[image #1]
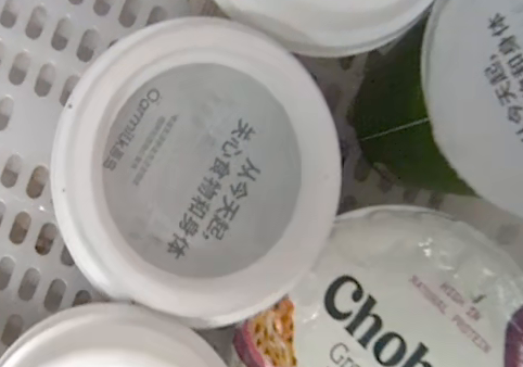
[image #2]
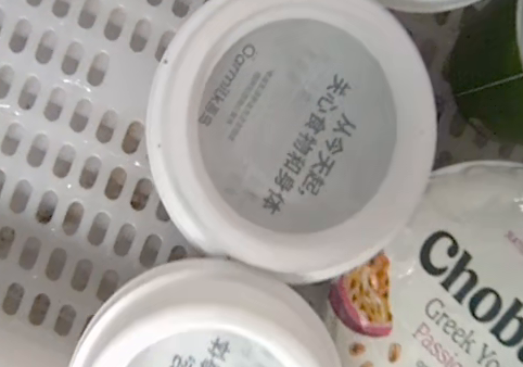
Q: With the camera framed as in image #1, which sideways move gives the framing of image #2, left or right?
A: Left.
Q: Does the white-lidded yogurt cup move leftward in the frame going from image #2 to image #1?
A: Yes.
